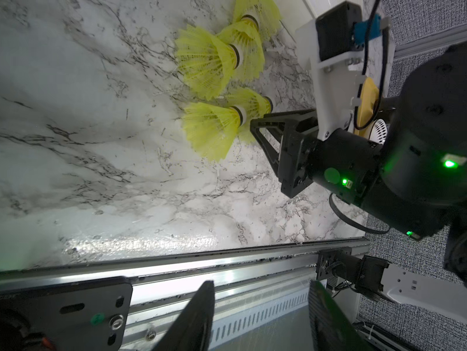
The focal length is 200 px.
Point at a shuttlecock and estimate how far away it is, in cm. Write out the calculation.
Location: (259, 11)
Opposite edges: (233, 20), (280, 20)
Size in pixels = 280 - 233 = 47 px
Real size: about 6.2 cm
Distance = focal length * real size / size in pixels = 200 * 6.2 / 47 = 26.4 cm
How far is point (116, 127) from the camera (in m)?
0.185
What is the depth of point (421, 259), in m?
0.664
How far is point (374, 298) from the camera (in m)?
0.457
